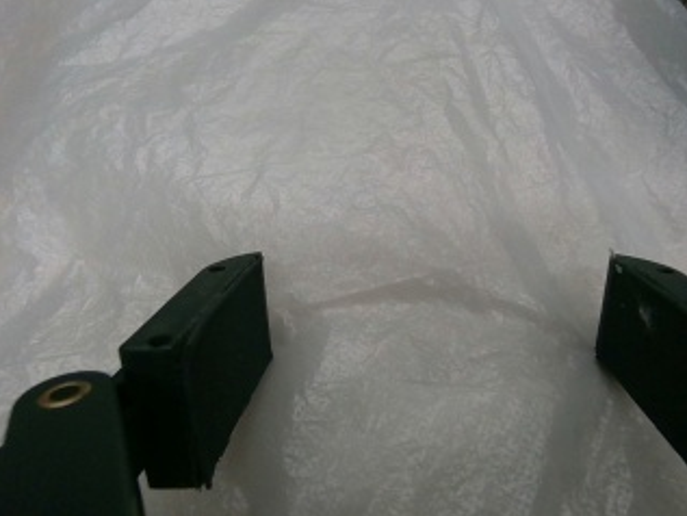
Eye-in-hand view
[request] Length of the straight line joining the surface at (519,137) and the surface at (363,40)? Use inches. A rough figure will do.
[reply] 3 inches
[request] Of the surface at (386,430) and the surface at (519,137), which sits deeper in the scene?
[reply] the surface at (519,137)
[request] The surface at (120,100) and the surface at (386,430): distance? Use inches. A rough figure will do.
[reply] 5 inches
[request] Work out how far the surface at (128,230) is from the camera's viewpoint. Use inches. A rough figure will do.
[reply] 6 inches
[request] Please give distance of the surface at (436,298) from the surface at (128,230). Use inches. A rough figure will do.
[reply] 4 inches
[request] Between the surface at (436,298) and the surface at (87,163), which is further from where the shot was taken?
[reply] the surface at (87,163)
